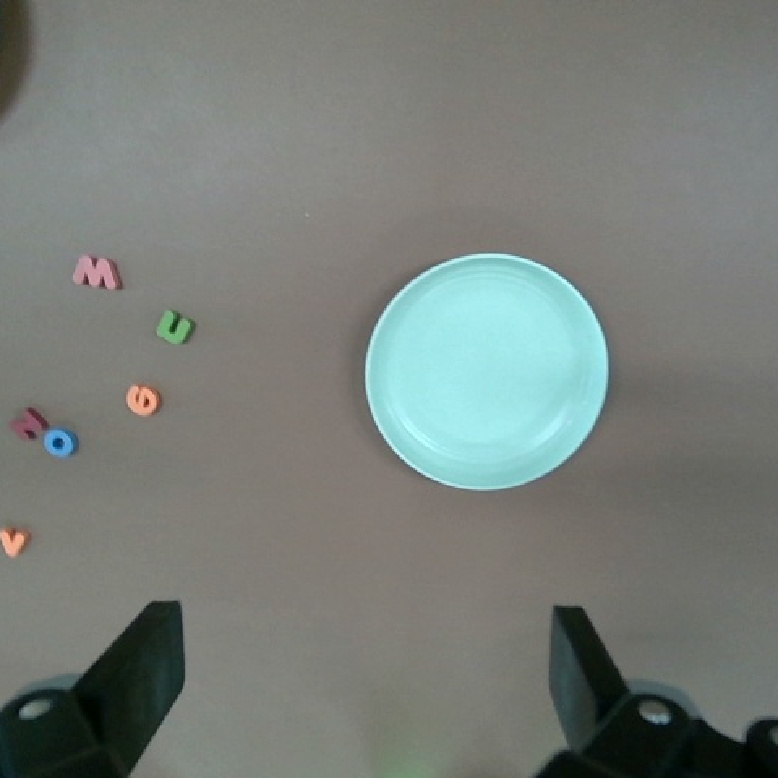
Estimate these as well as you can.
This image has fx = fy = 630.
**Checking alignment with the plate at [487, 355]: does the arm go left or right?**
right

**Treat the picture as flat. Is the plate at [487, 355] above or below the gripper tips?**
above

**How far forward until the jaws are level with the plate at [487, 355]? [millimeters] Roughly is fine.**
374 mm

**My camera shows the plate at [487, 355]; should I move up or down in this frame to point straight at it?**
up

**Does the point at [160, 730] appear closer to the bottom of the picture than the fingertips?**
yes

